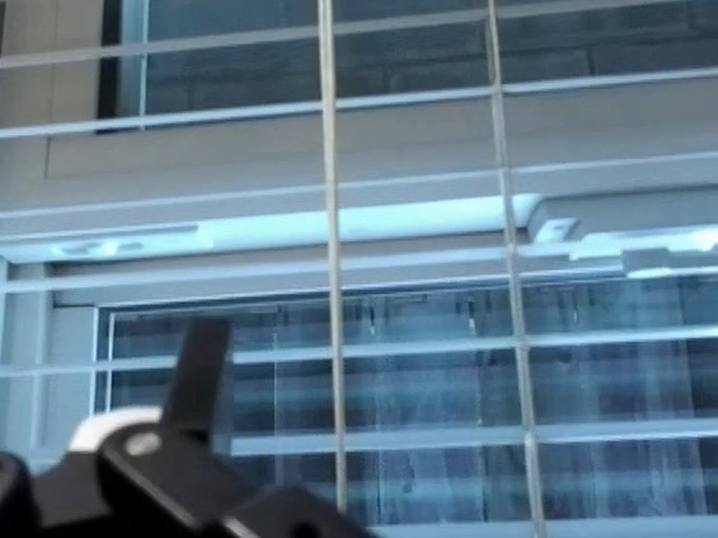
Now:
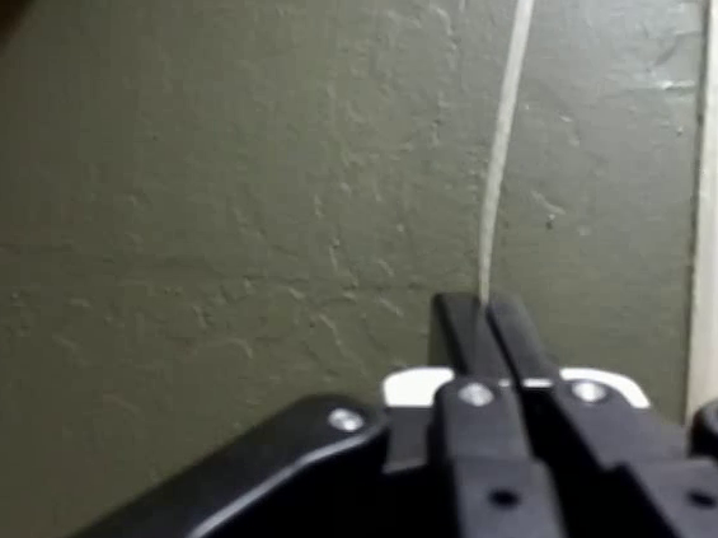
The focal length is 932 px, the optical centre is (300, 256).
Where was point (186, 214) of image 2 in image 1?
out of view
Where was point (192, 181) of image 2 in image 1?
out of view
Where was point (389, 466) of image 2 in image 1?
on the gripper
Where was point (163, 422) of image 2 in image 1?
out of view
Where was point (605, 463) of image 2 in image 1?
on the gripper
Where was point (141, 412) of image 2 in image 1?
out of view
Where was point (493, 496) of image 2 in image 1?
on the gripper
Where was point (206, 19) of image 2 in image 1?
out of view
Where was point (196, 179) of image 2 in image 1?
out of view
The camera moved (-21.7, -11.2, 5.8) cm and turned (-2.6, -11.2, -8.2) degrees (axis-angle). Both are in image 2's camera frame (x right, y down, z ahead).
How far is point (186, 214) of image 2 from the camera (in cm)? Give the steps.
In image 1: out of view, so can't triangulate
Depth by eye ≈ 29.6 cm
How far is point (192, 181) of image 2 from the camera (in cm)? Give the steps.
In image 1: out of view, so can't triangulate
Depth by eye ≈ 29.8 cm
